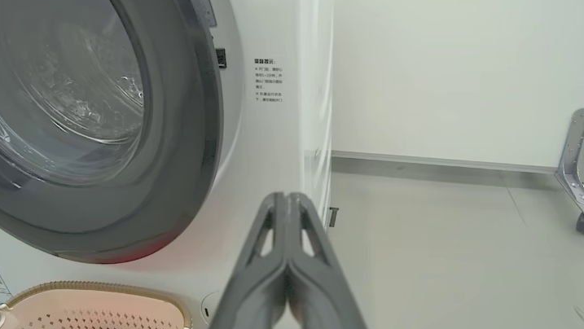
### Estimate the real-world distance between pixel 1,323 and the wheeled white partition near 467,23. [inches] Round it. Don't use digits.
Forty inches.

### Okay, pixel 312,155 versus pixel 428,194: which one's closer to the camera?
Pixel 312,155.

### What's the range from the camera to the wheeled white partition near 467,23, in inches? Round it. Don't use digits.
Thirty-six inches.

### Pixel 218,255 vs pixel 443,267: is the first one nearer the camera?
Yep.

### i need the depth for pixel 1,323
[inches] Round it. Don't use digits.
Twenty inches.

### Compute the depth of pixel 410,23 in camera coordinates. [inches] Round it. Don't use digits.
Thirty-six inches.

